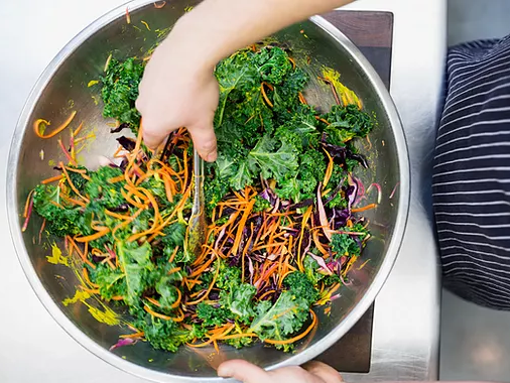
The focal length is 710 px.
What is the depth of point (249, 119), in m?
0.83
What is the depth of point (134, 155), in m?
0.84
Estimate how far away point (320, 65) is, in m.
0.84
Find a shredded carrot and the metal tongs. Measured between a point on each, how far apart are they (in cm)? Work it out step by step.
Shredded carrot: at (48, 123), depth: about 80.0 cm
Metal tongs: at (196, 206), depth: about 81.8 cm
Gap across the image: about 18.8 cm
Depth gap = 81.8 - 80.0 = 1.8 cm
Straight-line distance = sqrt(gap across the image^2 + depth gap^2) = sqrt(18.8^2 + 1.8^2) = 18.9 cm
